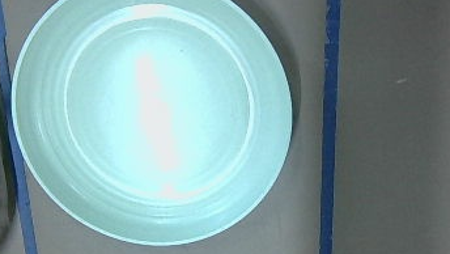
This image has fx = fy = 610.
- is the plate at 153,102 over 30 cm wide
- No.
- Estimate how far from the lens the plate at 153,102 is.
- 44.3 cm.
